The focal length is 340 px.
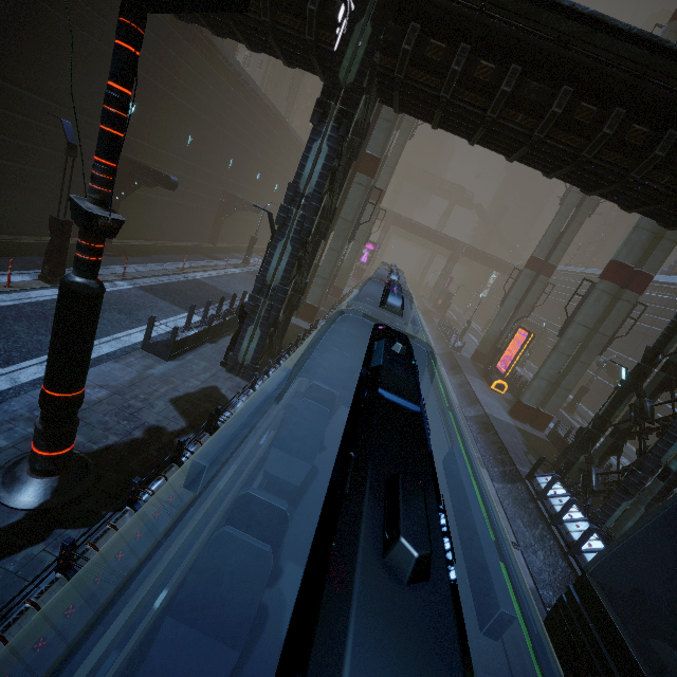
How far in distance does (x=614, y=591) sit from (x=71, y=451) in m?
10.5

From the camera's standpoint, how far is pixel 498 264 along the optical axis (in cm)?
6019

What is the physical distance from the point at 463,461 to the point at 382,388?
1739mm

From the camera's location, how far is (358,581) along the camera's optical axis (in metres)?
1.12

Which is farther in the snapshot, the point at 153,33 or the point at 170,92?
the point at 170,92

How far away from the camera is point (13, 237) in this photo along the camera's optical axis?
15102 mm

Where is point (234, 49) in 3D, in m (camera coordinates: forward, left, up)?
(27.73, 8.54, 23.70)

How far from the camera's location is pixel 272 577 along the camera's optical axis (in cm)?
313

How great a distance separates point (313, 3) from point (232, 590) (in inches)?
467

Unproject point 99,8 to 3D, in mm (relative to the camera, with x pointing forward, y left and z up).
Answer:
(14562, 10262, 14176)

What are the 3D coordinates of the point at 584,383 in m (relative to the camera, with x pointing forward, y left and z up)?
(35.00, -25.43, -4.65)

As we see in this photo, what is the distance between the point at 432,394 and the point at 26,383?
64.5ft

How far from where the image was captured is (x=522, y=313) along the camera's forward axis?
29.2 metres

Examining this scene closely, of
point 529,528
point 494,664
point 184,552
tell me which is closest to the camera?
point 184,552

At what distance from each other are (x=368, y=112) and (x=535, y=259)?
2265 centimetres

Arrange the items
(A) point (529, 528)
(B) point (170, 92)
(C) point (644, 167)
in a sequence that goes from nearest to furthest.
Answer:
(C) point (644, 167), (A) point (529, 528), (B) point (170, 92)

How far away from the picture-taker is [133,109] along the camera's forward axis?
59.9 ft

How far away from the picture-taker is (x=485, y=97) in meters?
8.97

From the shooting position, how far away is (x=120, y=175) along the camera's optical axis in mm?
18266

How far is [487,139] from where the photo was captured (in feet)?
33.2

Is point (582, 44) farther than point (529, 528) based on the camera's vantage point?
No

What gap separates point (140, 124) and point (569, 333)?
88.3 feet

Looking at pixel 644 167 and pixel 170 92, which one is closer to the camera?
pixel 644 167
